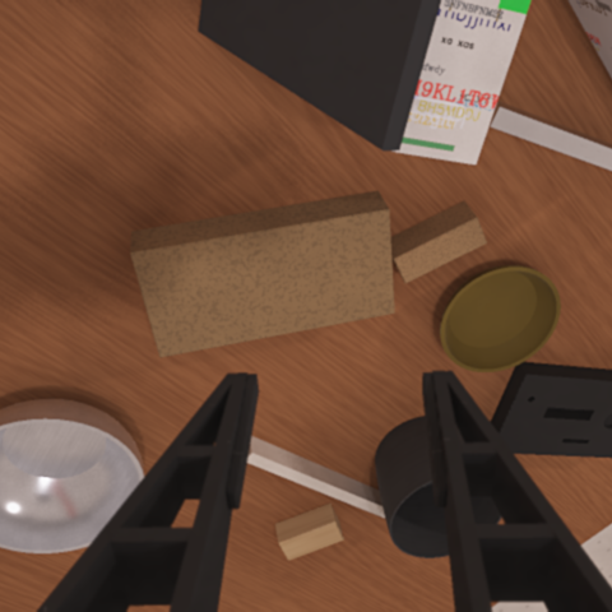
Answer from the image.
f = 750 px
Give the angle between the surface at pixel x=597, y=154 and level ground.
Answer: About 0°
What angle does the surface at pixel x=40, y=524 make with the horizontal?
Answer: About 69°
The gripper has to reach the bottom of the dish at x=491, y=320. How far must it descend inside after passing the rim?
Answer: About 0.6 inches
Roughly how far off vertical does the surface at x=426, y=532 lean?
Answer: About 4°
